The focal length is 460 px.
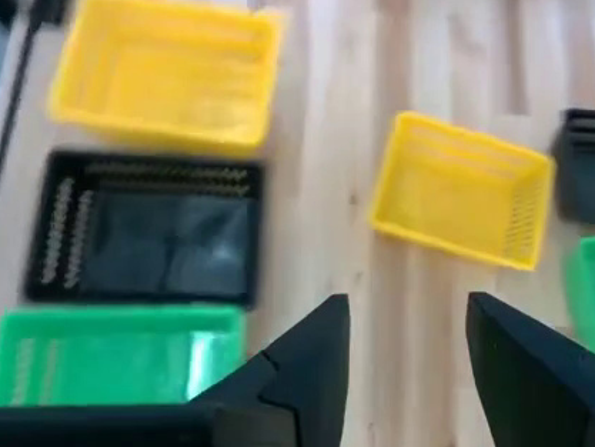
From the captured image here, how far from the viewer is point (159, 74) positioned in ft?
1.380

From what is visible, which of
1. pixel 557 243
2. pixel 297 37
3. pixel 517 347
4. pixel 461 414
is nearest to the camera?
pixel 517 347

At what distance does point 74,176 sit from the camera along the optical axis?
0.378 meters

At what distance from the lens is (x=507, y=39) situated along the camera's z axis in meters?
0.499

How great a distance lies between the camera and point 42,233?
347 mm

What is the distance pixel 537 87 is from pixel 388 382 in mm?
355

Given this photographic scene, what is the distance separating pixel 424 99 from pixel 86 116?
31.5 centimetres

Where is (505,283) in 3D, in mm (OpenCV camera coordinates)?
(204, 59, 428)

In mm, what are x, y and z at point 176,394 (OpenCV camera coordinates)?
(-89, 129, 359)

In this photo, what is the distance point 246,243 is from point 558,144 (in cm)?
33.7

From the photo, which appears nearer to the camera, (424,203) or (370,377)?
(370,377)

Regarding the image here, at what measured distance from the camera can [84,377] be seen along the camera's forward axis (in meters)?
0.358

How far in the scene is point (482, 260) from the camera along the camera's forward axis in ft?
1.289

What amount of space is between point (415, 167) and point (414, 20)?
0.176 meters

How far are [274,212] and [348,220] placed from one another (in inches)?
2.82

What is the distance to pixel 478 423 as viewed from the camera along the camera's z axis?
0.397 meters

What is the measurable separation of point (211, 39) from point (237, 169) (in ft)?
0.403

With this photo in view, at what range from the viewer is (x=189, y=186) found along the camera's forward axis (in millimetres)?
396

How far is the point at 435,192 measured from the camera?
1.487 feet

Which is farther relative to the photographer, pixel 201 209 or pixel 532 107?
pixel 532 107

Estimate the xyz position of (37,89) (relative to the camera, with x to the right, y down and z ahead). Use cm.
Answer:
(-22.8, -11.9, 44.9)

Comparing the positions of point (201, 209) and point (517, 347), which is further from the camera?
point (201, 209)

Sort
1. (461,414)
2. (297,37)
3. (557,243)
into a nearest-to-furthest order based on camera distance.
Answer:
(461,414) < (557,243) < (297,37)
